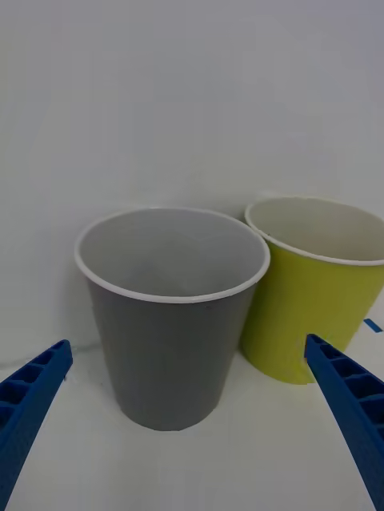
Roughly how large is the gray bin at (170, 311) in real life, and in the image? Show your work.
Physical size ~ 26.9 cm
Edges: (158, 208), (216, 404)
Apparent size = sqrt((216 - 158)**2 + (404 - 208)**2) = 204 px
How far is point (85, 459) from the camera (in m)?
0.356
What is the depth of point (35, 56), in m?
0.309
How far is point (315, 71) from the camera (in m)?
0.425
